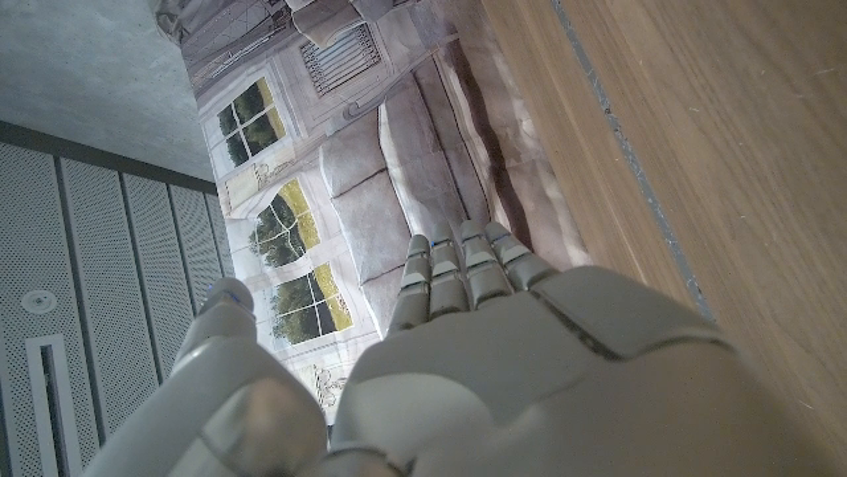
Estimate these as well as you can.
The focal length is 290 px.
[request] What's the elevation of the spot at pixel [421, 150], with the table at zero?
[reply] roughly 0.230 m
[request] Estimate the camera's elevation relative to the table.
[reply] roughly 0.187 m
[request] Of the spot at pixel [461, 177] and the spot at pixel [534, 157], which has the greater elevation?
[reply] the spot at pixel [461, 177]
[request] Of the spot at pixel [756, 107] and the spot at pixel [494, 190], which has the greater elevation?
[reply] the spot at pixel [494, 190]
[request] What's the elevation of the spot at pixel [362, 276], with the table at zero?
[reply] roughly 0.439 m
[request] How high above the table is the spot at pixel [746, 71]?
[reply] roughly 0.000 m
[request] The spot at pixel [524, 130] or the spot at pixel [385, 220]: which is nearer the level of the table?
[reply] the spot at pixel [524, 130]
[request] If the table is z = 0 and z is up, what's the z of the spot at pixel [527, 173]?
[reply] roughly 0.047 m
